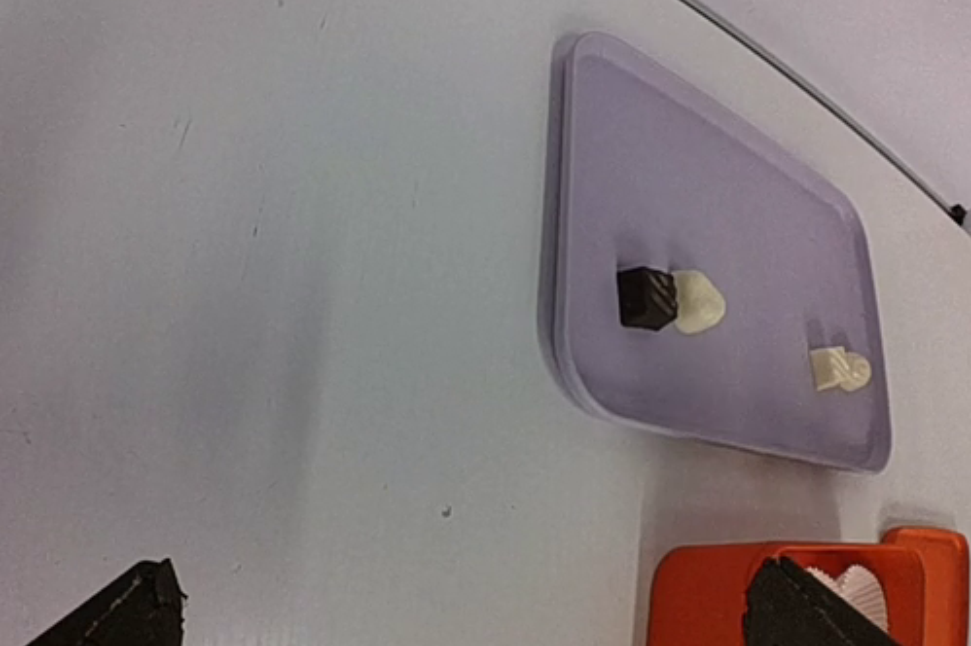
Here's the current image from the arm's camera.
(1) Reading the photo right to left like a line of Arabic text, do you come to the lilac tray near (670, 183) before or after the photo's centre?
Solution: Before
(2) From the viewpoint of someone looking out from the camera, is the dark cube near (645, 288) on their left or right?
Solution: Right
